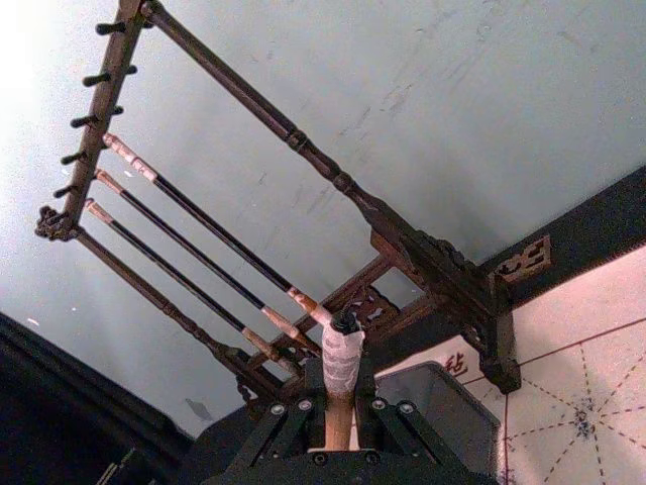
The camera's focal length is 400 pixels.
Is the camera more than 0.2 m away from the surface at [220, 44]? yes
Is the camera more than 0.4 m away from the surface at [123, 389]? yes
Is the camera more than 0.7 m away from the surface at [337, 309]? no
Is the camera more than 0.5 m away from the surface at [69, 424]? yes
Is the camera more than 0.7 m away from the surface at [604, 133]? no
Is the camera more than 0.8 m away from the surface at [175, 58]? no
